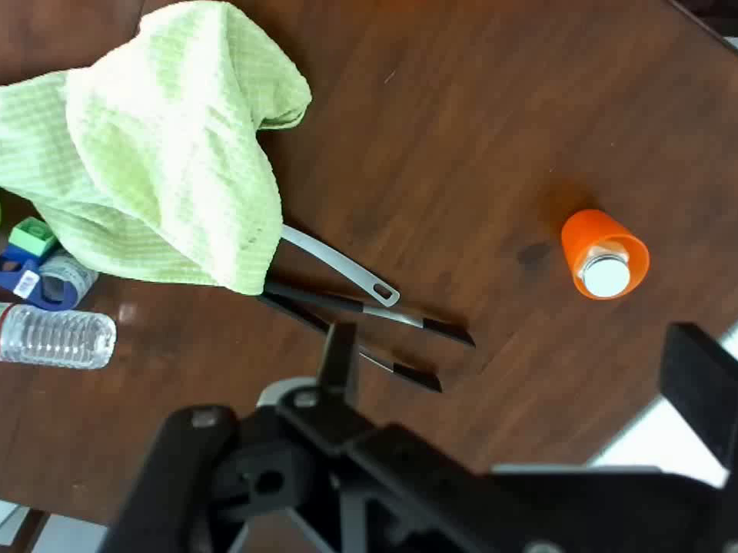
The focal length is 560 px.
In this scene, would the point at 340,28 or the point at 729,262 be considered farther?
the point at 729,262

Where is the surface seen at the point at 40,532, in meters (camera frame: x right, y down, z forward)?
(-0.563, 0.441, 1.007)

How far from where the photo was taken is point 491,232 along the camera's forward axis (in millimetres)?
638

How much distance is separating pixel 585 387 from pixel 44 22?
74.8cm

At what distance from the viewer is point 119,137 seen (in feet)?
1.73

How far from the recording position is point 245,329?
0.71 m

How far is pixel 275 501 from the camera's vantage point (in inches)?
4.57

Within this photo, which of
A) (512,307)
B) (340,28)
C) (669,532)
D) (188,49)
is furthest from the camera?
(512,307)

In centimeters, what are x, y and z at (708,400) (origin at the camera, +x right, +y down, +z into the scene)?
(8.1, 3.0, 13.0)

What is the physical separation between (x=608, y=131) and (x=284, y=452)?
56.6cm

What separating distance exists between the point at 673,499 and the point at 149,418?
31.89 inches

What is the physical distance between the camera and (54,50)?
21.14 inches

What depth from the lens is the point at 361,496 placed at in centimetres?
9.3

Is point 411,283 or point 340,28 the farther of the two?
point 411,283

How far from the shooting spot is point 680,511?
8.3cm

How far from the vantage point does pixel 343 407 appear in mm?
114

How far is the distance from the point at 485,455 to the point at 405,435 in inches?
32.00

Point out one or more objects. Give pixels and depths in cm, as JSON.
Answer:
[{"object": "orange cup", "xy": [587, 231], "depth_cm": 57.0}, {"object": "plastic bottle", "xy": [33, 335], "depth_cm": 61.6}]
